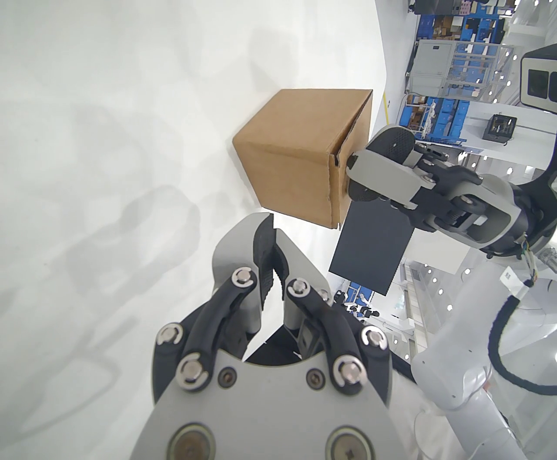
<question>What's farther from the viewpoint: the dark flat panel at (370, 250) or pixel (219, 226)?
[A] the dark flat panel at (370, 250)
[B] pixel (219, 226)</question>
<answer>[A] the dark flat panel at (370, 250)</answer>
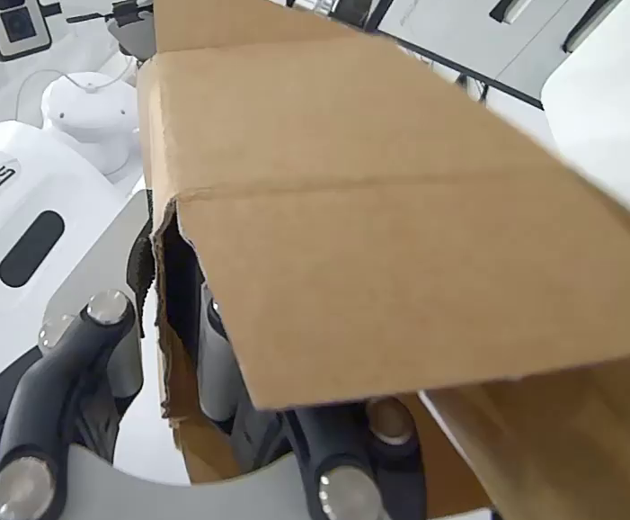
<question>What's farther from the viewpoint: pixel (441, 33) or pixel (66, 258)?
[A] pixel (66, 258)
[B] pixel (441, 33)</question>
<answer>[B] pixel (441, 33)</answer>
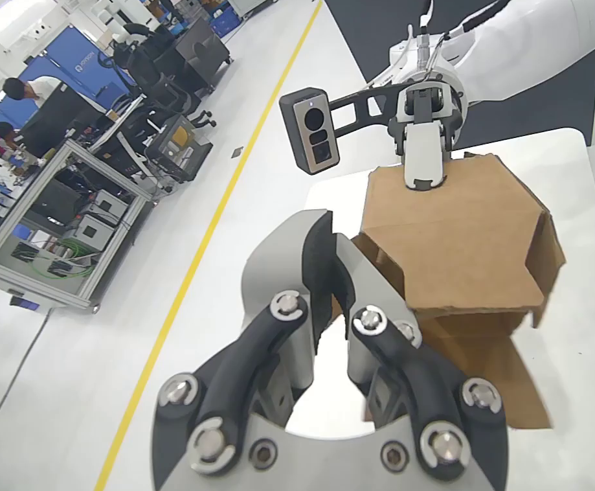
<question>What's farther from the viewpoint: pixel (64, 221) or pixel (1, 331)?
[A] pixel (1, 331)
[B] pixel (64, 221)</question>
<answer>[A] pixel (1, 331)</answer>
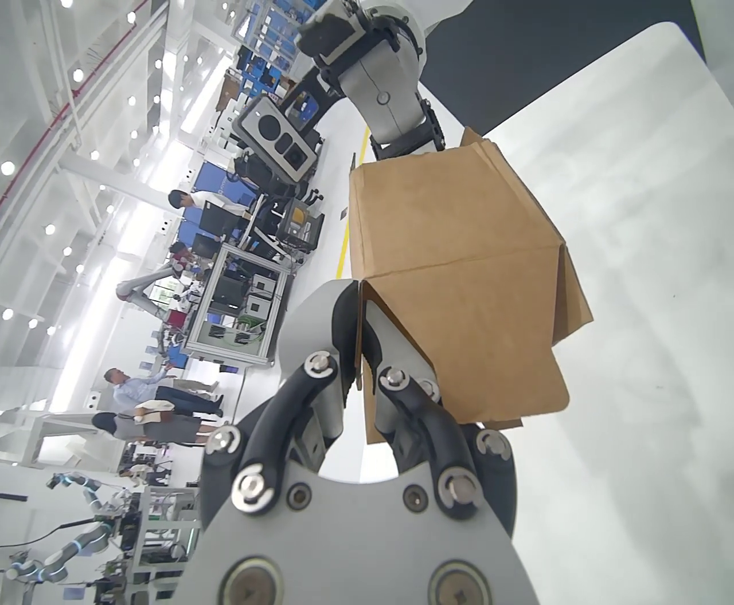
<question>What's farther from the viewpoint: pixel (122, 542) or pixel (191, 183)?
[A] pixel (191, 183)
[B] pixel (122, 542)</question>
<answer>[A] pixel (191, 183)</answer>
